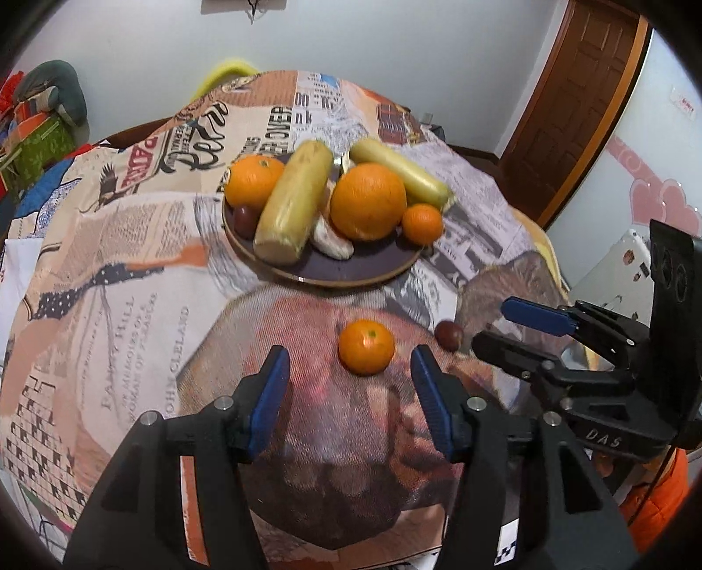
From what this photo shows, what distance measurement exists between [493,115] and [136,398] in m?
2.433

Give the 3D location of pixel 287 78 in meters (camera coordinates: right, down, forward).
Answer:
(-0.149, -0.470, 0.477)

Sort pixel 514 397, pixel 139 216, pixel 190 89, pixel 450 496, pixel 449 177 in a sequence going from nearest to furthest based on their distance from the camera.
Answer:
pixel 450 496 < pixel 514 397 < pixel 139 216 < pixel 449 177 < pixel 190 89

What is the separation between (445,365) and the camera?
0.568 feet

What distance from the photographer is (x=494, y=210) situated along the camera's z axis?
0.353 metres

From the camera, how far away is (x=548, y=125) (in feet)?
4.474

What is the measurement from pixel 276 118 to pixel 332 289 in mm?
400

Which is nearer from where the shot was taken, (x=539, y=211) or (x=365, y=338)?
(x=365, y=338)

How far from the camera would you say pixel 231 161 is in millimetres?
290

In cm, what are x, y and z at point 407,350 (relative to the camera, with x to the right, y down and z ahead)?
(3.8, 4.6, 17.7)

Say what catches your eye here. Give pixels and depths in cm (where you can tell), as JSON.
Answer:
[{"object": "dark round plate", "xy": [351, 272], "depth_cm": 21.1}, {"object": "wooden door", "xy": [578, 88]}, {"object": "printed newspaper-pattern cloth", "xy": [131, 262], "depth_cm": 16.6}, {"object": "loose small orange", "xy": [366, 346], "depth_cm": 15.0}, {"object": "loose dark red fruit", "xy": [449, 335], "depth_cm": 18.3}]

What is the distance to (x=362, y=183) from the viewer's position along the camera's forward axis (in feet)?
0.635

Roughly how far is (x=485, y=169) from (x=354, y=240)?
2162 mm

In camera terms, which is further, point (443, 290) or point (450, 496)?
point (443, 290)

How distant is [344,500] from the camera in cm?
10.8

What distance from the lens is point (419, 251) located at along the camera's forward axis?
0.742 feet

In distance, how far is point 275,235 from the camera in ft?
0.542

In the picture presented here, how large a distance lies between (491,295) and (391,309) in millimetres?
103
